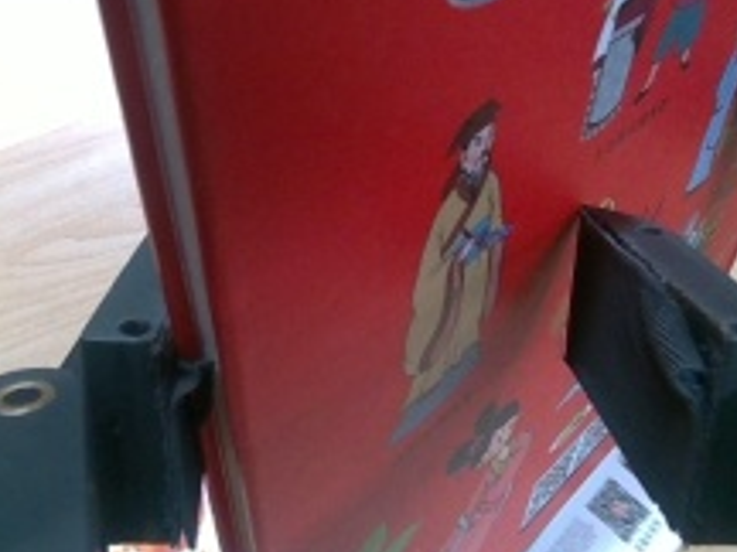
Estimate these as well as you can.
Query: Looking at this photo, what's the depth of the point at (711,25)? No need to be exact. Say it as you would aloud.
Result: One hundred four millimetres.
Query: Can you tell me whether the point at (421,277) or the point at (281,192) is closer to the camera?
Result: The point at (281,192).
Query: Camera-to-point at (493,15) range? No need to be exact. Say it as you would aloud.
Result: Sixty-three millimetres.
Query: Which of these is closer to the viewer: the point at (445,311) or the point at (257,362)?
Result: The point at (257,362).
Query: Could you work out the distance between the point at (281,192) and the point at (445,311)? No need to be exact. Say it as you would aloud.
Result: Thirty-five millimetres.
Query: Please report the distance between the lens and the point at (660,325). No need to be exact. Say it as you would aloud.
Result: Seventy-eight millimetres.
